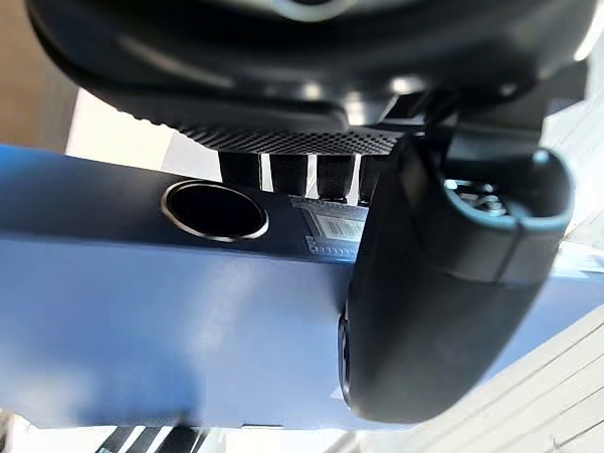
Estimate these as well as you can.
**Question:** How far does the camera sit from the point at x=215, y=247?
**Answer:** Approximately 7.7cm.

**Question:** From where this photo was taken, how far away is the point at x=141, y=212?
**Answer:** Approximately 8.0cm.

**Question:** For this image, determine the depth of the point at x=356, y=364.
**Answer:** Approximately 7.2cm.

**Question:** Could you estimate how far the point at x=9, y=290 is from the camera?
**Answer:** Approximately 8.3cm.

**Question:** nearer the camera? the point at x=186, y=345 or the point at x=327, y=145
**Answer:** The point at x=327, y=145.

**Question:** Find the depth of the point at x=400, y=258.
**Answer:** Approximately 5.2cm.

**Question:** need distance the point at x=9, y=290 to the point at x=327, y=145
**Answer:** Approximately 9.5cm.

